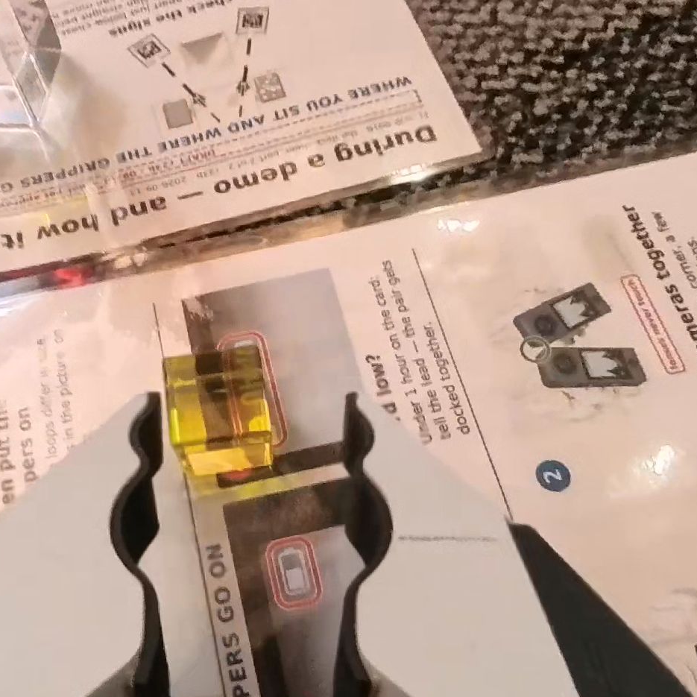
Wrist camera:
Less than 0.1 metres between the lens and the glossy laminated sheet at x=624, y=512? Nope
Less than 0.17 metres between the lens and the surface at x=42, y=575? Yep
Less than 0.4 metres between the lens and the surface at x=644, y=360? Yep
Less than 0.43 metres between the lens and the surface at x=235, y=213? Yep
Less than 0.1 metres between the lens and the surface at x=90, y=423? Nope
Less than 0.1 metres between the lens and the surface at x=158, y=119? Nope
